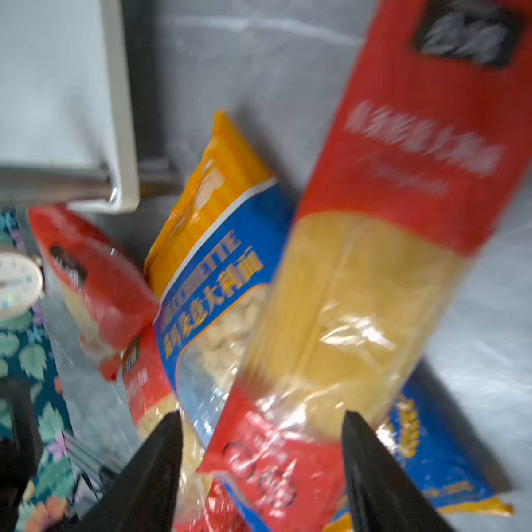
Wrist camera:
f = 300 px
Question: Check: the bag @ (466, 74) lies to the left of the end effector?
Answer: No

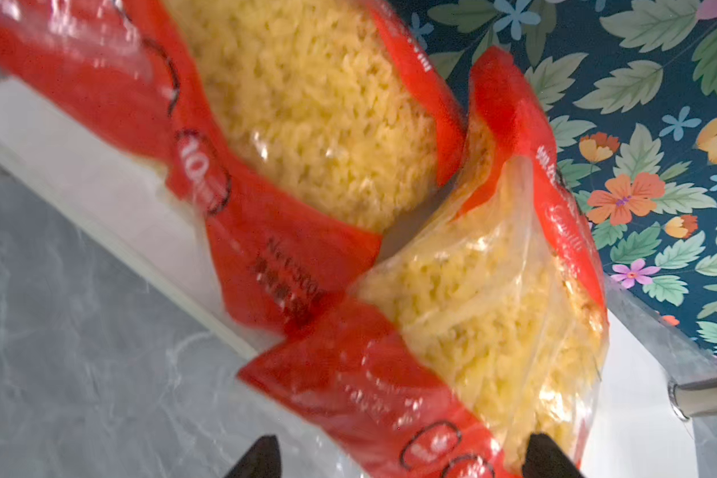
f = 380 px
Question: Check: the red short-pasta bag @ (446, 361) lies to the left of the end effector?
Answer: No

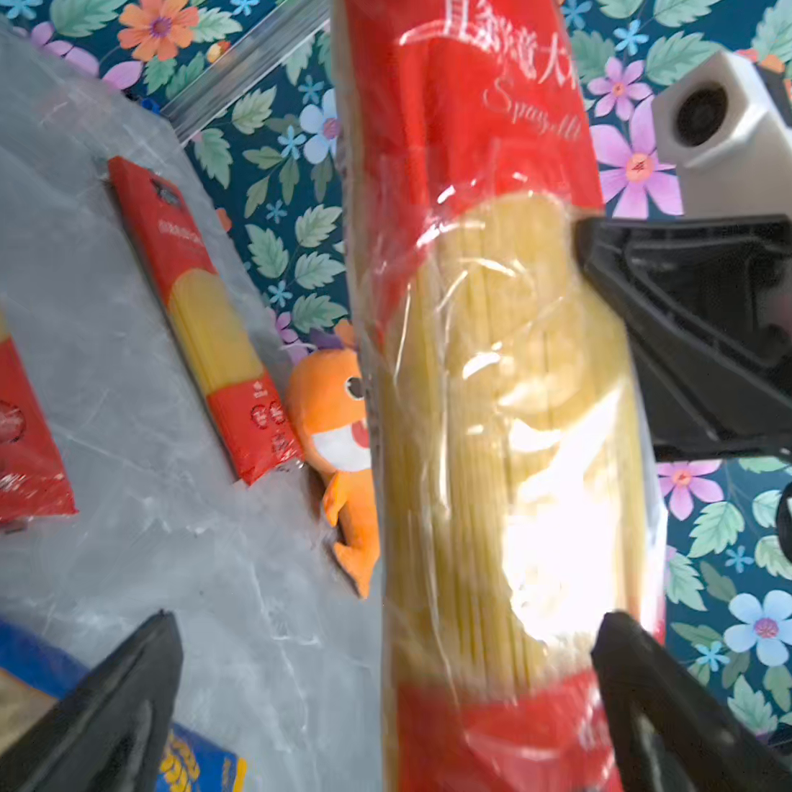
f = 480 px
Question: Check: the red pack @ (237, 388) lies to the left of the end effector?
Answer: Yes

